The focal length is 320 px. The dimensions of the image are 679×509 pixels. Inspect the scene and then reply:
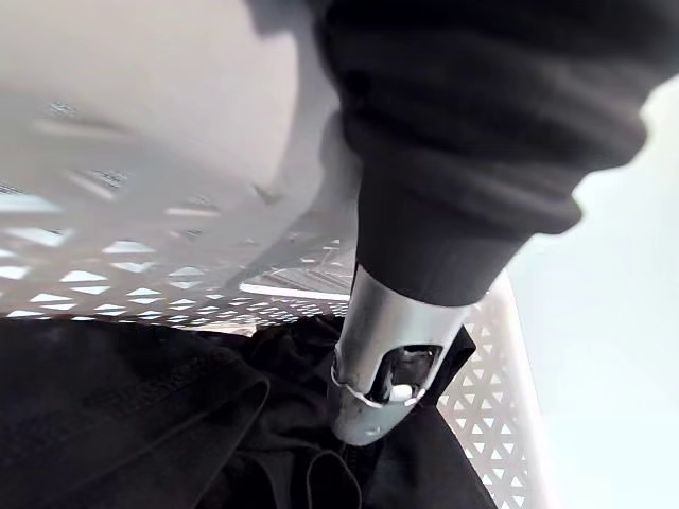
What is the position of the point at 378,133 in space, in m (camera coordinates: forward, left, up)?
(0.053, -0.005, 0.022)

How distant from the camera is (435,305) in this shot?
70 mm

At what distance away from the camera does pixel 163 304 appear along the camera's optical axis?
110 mm

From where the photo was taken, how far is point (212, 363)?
5.43 inches

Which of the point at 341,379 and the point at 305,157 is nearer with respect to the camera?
the point at 305,157

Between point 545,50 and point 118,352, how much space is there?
145 mm

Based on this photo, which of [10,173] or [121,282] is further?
[121,282]

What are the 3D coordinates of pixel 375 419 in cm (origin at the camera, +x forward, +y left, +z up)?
(9.2, -0.8, -4.5)

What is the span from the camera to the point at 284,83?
0.049m

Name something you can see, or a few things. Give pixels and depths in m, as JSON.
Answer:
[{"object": "black clothes", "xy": [127, 415], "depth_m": 0.104}]

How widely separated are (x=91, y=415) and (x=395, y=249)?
0.105 metres

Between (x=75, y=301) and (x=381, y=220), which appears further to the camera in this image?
(x=75, y=301)

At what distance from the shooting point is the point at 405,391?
0.085 metres

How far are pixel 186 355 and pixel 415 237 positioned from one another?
11.5cm

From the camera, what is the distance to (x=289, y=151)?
6.2cm

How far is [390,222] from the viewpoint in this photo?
6.3 centimetres

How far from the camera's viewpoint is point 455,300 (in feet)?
0.230
